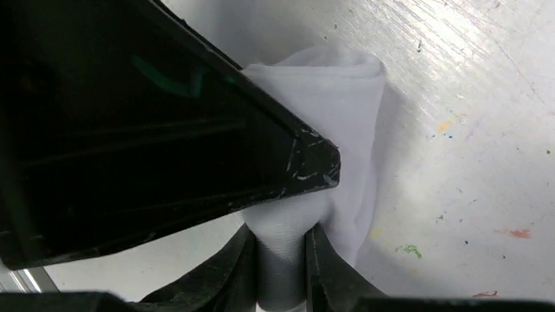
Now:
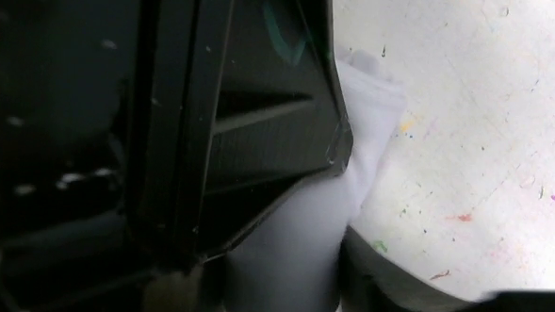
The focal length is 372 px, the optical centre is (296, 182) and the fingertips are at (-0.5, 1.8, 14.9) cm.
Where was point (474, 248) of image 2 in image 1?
[533, 271]
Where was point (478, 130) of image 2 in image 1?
[541, 130]
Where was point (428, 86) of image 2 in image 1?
[473, 80]
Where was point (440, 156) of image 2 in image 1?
[487, 159]
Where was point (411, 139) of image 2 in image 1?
[450, 140]
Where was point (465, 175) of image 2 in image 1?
[522, 184]
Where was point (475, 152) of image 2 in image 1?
[537, 156]
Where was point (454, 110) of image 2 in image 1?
[508, 106]
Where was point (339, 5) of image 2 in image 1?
[366, 6]
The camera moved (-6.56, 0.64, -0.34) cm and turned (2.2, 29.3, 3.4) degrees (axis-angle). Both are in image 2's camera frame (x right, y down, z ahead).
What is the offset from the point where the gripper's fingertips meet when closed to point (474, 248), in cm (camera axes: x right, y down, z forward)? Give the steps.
In image 1: (533, 271)
Lens distortion: small
With the camera's turn undone = (533, 271) rotated by (-2.2, -29.3, -3.4) degrees = (322, 264)
Shift in x = 322 − 474 = -152 px
Pixels from centre = 322 − 296 = 26 px
Depth = (focal length × move right − pixels from centre × move ahead) / shift = (372 × (-6.56) − 26 × (-0.34)) / (-152) = (-2440.32 − (-8.84)) / (-152) = -2431.48 / (-152) = 16.0 cm
Right of the camera = (x − centre x) × depth / focal length = (474 − 296) × 16.0 / 372 = 7.7 cm
Down from the camera = (y − centre y) × depth / focal length = (248 − 182) × 16.0 / 372 = 2.8 cm
From the fingertips = (right, down, depth) − fingertips = (7.7, 2.8, 16.0) − (-0.5, 1.8, 14.9) = (8.2, 1.0, 1.1) cm
Between the fingers? no
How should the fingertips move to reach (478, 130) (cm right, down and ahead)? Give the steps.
In image 1: (541, 130)
Lens distortion: small
With the camera's turn undone = (541, 130) rotated by (-2.2, -29.3, -3.4) degrees = (320, 145)
Shift in x = 320 − 478 = -158 px
Pixels from centre = 320 − 296 = 24 px
Depth = (focal length × move right − pixels from centre × move ahead) / shift = (372 × (-6.56) − 24 × (-0.34)) / (-158) = (-2440.32 − (-8.16)) / (-158) = -2432.16 / (-158) = 15.4 cm
Right of the camera = (x − centre x) × depth / focal length = (478 − 296) × 15.4 / 372 = 7.5 cm
Down from the camera = (y − centre y) × depth / focal length = (130 − 182) × 15.4 / 372 = -2.2 cm
From the fingertips = (right, down, depth) − fingertips = (7.5, -2.2, 15.4) − (-0.5, 1.8, 14.9) = (8.0, -4.0, 0.5) cm
Between the fingers? no
